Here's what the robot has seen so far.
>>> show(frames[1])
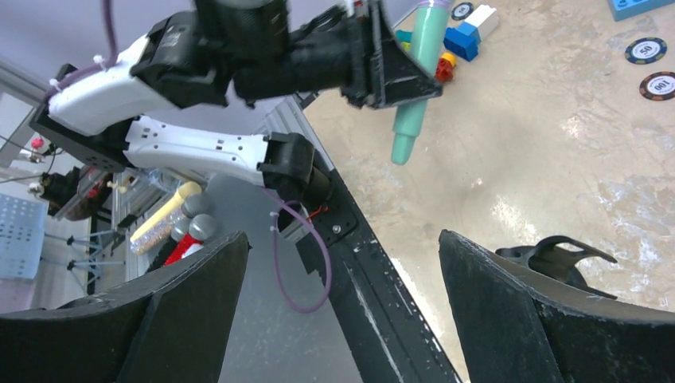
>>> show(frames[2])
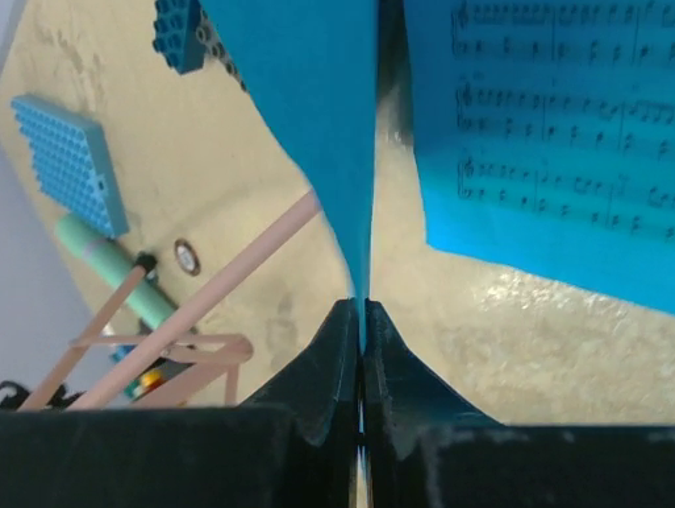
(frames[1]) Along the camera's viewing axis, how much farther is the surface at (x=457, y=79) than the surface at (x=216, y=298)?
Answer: 45.7 centimeters
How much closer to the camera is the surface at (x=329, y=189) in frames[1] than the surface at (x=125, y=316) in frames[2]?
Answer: 18.0 centimeters
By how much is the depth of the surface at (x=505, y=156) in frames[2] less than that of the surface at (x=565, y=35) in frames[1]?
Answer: 23.7 centimeters
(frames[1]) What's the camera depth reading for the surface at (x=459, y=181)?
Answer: 49.5 centimeters
